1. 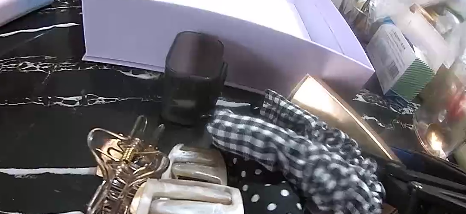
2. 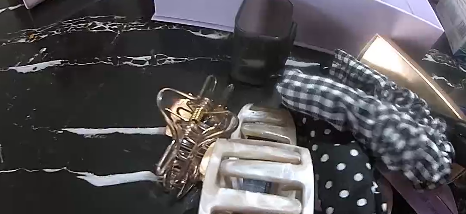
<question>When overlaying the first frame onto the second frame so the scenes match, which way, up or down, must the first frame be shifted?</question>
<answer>up</answer>
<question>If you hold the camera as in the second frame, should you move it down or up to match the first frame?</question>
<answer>up</answer>
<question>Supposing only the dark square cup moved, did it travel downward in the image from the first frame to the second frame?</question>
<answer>no</answer>
